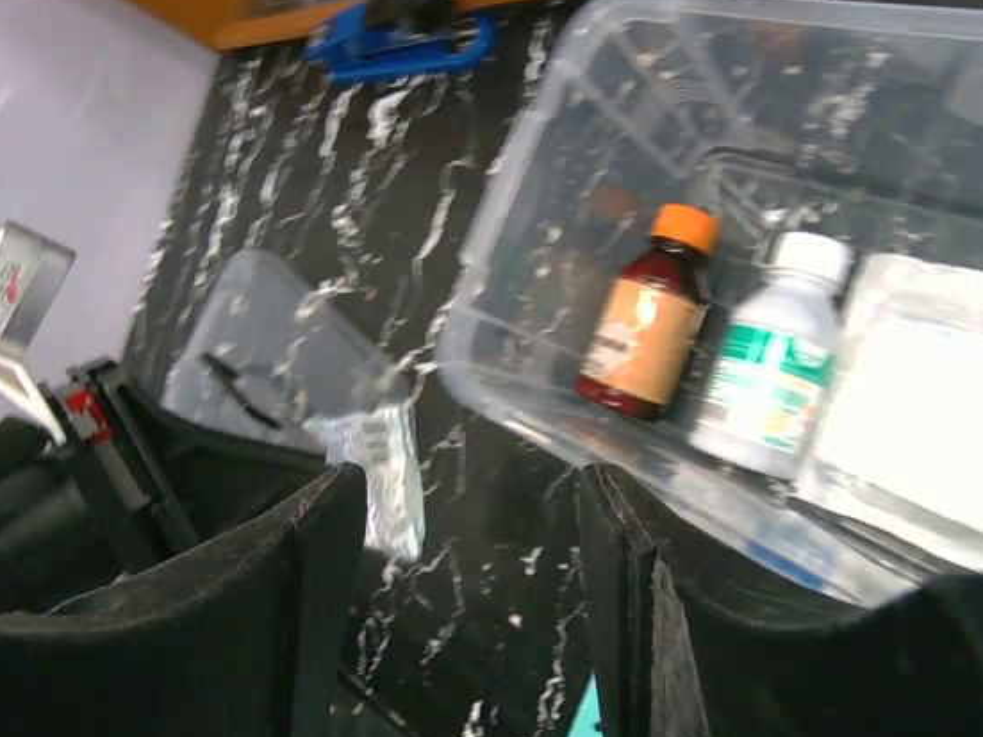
Input: Which side of the blue stapler is the inner side, facing the brown bottle at (657, 307), in the image, left or right?
Output: right
Input: If the arm must approach the brown bottle at (657, 307) from the side without crossing over the blue stapler in the image, should it come from the right or left?
Output: right
Input: If they were exactly equal in size, which would fill less of the frame: the white bottle at (771, 370) or the blue stapler?
Output: the blue stapler
Input: If the items were listed from top to bottom as they appear in the image, would the brown bottle at (657, 307) come after the blue stapler?
Output: yes
Input: If this picture were rotated 90 degrees clockwise, which of the white bottle at (771, 370) or the blue stapler would be further left?
Output: the white bottle
Input: Suppose the blue stapler and the white bottle at (771, 370) were shifted, keeping their distances from the camera, so it looked straight through both. Which would be in front, the blue stapler or the white bottle at (771, 370)?
Output: the white bottle
